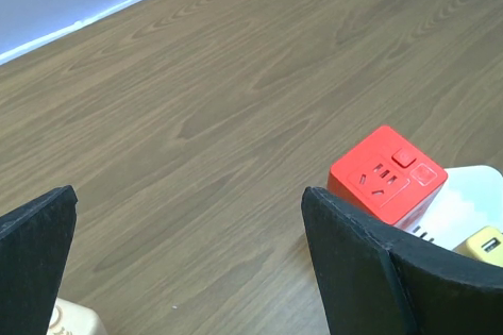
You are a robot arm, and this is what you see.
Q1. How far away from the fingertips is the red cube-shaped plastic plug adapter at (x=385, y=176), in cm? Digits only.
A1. 19.6

